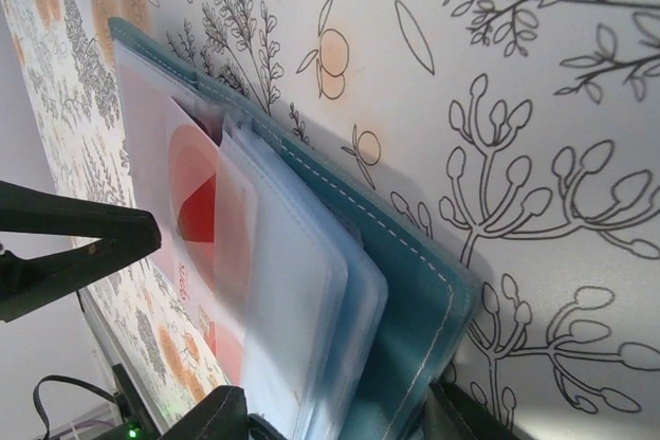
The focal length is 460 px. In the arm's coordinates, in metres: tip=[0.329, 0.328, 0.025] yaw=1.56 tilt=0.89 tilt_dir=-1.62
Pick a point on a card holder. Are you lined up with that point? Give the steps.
Card holder: pixel (432, 286)
Where the gripper would land, going straight down: (363, 396)
Error right in the image: about 0.012 m
Error up in the image: about 0.029 m
Image right, in the arm's axes = (cos(yaw), sin(yaw)) = (cos(1.56), sin(1.56)) = (0.011, 1.000)
Image up, in the arm's axes = (-sin(yaw), cos(yaw)) = (-1.000, 0.011)
Move = error right * image right + error up * image up = 0.012 * (0.011, 1.000) + 0.029 * (-1.000, 0.011) = (-0.029, 0.012) m
New position = tip + move = (0.329, 0.328) + (-0.029, 0.012) = (0.300, 0.340) m
Length of the move = sqrt((-0.029)^2 + 0.012^2) = 0.031 m
Lined up (within 0.02 m)? 0.031 >= 0.02, so no
